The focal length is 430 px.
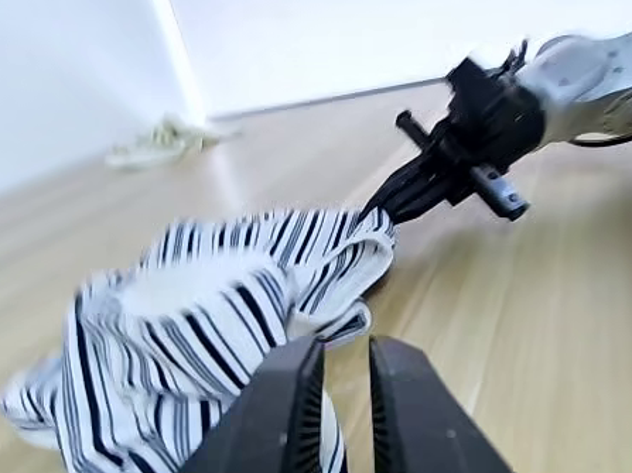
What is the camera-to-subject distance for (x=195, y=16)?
97.2cm

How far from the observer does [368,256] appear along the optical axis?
264mm

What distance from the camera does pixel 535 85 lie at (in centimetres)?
30.0

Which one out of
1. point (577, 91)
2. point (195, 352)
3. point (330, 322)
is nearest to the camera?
point (195, 352)

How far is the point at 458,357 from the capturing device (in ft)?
0.668

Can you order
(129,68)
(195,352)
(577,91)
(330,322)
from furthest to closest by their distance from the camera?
(129,68)
(577,91)
(330,322)
(195,352)

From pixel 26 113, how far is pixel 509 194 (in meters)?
0.837

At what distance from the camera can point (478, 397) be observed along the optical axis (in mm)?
180

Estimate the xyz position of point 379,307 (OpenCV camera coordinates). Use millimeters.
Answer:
(39, 43, 254)

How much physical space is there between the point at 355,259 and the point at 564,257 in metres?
0.128

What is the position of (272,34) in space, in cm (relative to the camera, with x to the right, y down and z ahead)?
(-8.6, -39.9, 93.5)

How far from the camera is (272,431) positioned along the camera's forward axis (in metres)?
0.062

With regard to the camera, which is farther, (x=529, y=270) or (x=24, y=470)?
(x=529, y=270)

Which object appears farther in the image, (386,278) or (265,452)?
(386,278)

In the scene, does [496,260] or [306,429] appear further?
[496,260]

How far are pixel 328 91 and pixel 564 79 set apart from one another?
684 millimetres

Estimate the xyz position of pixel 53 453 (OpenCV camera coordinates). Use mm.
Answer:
(-125, 104, 198)

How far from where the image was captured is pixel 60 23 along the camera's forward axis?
2.778 ft

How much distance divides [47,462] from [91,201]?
0.438m

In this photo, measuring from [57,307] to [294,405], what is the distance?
1.105 feet

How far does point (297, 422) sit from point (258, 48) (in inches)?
38.95

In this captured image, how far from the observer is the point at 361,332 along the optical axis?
0.235 m

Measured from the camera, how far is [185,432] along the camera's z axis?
158 mm
